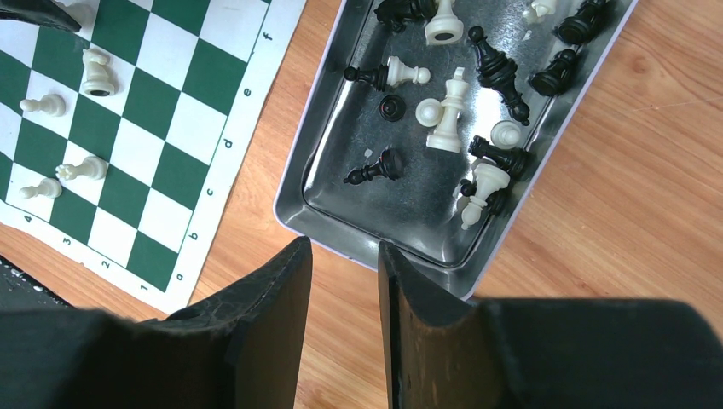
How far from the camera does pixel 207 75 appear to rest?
0.778 ft

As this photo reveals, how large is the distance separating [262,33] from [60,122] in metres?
0.172

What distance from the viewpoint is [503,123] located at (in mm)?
205

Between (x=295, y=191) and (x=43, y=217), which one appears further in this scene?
(x=43, y=217)

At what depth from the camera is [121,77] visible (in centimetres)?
24.9

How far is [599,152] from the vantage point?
0.672ft

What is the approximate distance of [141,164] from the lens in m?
0.261

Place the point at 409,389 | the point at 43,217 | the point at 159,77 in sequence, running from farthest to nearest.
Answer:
the point at 43,217
the point at 159,77
the point at 409,389

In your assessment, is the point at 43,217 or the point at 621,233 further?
the point at 43,217

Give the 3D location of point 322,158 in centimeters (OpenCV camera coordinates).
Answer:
(-2.2, -2.8, 23.3)

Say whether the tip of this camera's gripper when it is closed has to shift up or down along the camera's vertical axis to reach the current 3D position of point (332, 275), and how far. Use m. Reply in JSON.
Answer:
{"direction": "down", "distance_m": 0.033}

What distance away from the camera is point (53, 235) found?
29.2 cm

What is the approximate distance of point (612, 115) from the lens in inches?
7.85

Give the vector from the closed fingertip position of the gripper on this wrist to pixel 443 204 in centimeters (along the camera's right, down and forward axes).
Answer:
(5.9, -1.7, 7.7)

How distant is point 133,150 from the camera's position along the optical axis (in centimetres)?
26.0

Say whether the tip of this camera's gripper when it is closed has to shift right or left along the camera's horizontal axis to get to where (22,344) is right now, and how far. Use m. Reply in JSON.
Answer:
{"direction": "left", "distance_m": 0.024}

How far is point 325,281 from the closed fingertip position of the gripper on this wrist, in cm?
11.4

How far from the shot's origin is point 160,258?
0.277 metres

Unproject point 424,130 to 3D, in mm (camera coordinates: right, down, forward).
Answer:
(40, -43, 219)

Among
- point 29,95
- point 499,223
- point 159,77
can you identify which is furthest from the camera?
point 29,95

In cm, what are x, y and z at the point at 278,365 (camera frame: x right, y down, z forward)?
(-2.0, 4.1, 9.2)

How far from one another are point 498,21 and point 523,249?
0.133 metres

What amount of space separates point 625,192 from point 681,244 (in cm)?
4.5

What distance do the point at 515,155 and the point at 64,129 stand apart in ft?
1.022

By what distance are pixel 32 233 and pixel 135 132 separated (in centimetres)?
13.7

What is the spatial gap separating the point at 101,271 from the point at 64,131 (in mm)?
111

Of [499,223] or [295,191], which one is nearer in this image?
[499,223]
